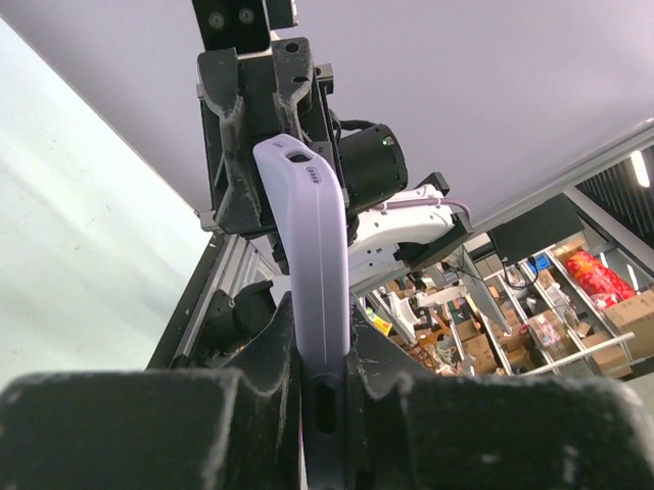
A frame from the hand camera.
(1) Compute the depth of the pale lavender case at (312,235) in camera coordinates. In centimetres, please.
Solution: 8.1 cm
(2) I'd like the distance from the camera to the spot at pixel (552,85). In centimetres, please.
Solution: 75.6 cm
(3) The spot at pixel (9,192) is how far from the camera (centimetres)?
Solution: 48.5 cm
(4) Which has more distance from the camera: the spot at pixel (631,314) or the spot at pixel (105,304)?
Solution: the spot at pixel (631,314)
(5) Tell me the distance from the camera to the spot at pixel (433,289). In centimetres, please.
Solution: 161.0 cm
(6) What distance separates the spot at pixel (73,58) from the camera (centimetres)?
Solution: 70.8 cm
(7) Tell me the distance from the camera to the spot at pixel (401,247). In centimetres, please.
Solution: 54.6 cm
